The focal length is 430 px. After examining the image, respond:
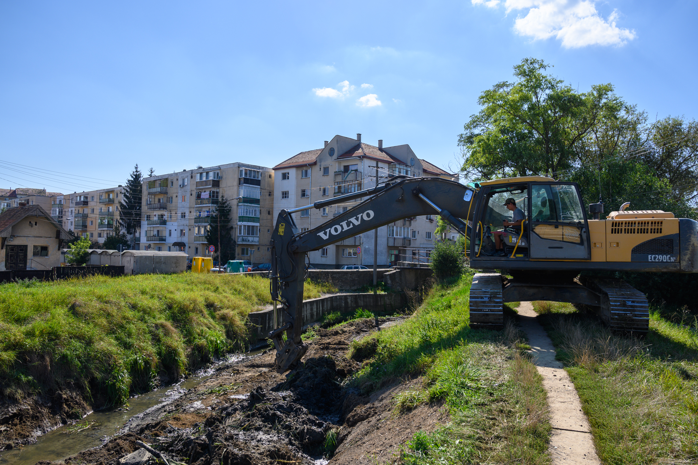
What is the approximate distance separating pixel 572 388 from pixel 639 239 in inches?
150

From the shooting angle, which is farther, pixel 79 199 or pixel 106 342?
pixel 79 199

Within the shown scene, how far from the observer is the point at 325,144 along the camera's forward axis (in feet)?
163

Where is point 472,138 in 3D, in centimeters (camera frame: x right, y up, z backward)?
(799, 607, -2776)

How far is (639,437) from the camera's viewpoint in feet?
13.6

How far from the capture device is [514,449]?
13.1ft

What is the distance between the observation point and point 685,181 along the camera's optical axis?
91.8ft

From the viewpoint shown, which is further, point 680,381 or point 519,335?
point 519,335

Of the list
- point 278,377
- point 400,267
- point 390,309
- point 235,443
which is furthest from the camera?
point 400,267

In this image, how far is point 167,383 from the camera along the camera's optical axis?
1184 centimetres

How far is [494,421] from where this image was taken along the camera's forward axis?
460 cm

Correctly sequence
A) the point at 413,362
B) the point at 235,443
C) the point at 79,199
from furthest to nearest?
the point at 79,199 → the point at 413,362 → the point at 235,443

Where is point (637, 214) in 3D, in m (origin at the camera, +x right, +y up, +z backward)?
(5.49, 0.34, -8.19)

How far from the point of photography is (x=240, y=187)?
2062 inches

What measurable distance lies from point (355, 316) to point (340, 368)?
12.1 m

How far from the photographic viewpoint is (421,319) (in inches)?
463

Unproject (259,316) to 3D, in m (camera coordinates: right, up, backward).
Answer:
(-3.58, -3.36, -17.10)

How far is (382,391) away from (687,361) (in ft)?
15.6

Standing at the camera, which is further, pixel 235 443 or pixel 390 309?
pixel 390 309

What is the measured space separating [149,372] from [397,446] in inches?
356

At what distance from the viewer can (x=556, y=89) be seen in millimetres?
24444

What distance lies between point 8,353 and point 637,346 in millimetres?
11963

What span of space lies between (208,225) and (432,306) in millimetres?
43843
